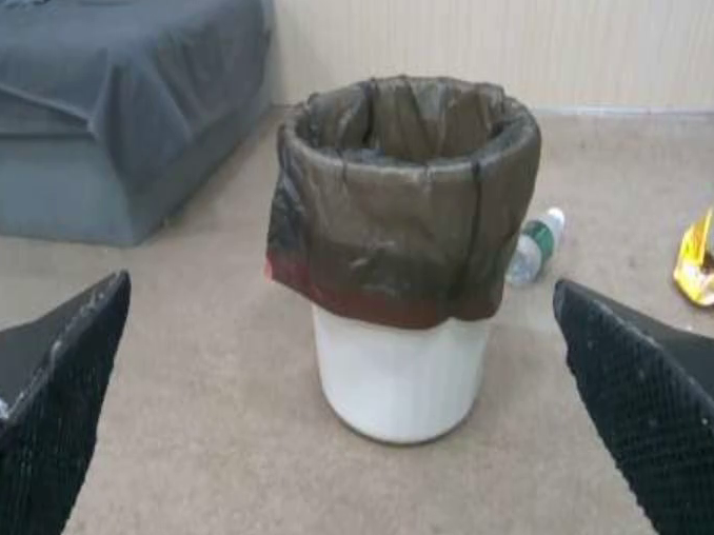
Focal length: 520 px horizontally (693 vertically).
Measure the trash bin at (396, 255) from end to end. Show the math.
Actual size ≈ 23.5 cm
Edges: (268, 235), (505, 273)
Size in pixels = √((505 - 268)² + (273 - 235)²) = 240 px
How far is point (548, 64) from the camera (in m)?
1.335
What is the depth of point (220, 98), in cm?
115.4
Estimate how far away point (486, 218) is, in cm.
45.6
